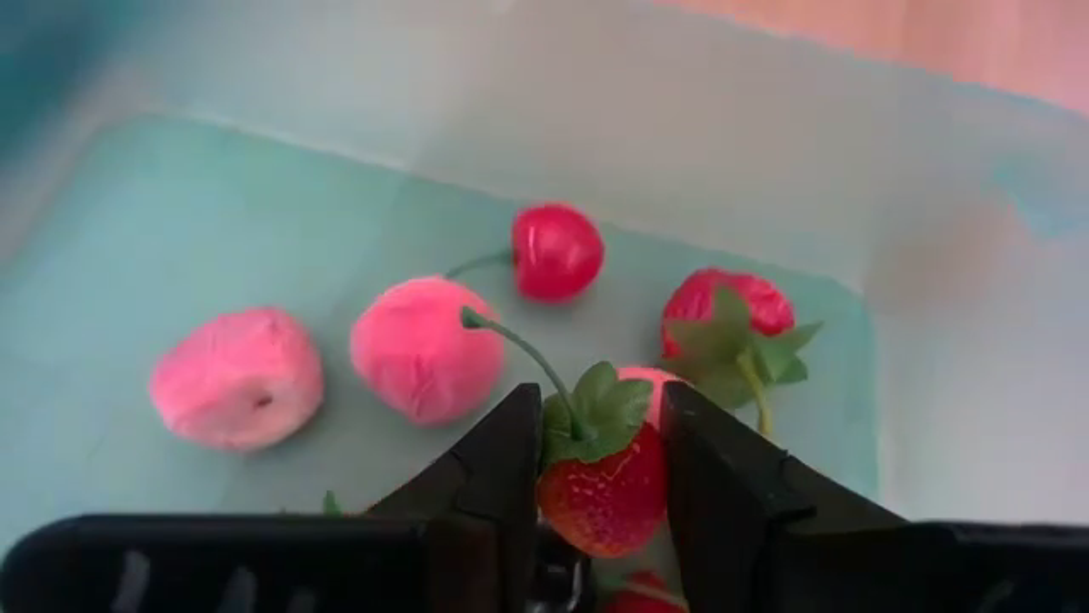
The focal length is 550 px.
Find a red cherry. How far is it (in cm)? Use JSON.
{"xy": [558, 251], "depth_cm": 13.1}
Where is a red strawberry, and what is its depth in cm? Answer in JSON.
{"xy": [608, 494], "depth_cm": 8.6}
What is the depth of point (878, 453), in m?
0.15
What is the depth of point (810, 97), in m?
0.20
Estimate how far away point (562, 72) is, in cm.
18.6
